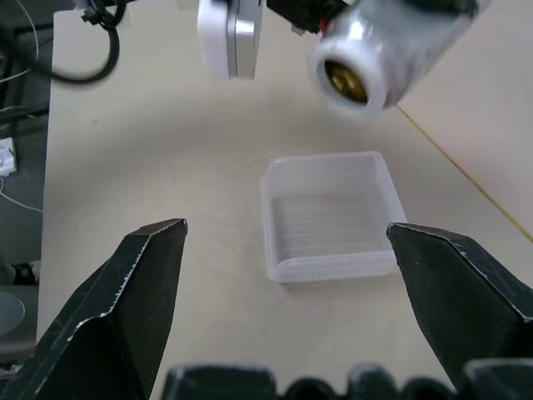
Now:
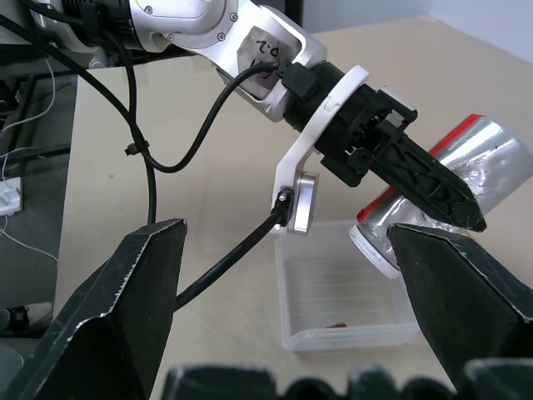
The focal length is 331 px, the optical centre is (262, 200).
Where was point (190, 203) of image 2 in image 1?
[176, 146]
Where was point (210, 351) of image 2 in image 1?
[197, 284]
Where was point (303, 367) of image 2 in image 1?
[289, 297]
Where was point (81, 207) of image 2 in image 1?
[65, 153]
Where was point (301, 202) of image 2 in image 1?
moved
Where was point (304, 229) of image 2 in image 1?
moved
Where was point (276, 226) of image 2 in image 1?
moved
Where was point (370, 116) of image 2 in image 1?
moved
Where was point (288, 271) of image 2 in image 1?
[275, 209]
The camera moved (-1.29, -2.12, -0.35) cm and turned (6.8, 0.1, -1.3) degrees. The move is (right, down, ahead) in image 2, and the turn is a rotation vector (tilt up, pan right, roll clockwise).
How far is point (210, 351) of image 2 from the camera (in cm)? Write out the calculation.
Match in image 1: (197, 284)
Lens distortion: small
Without the rotation = (197, 284) rotated by (-6.8, -0.1, 1.3) degrees = (191, 326)
Shift in y = 326 - 351 = -25 px
Pixels from centre = 326 - 200 = 126 px
Depth = (focal length · move down - pixels from centre · move ahead) / shift = (331 · (-2.12) - 126 · (-0.35)) / (-25) = (-701.72 - (-44.1)) / (-25) = -657.62 / (-25) = 26.3 cm
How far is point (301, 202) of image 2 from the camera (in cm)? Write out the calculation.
Match in image 1: it moved, so can't triangulate
Estimated depth ≈ 18.6 cm
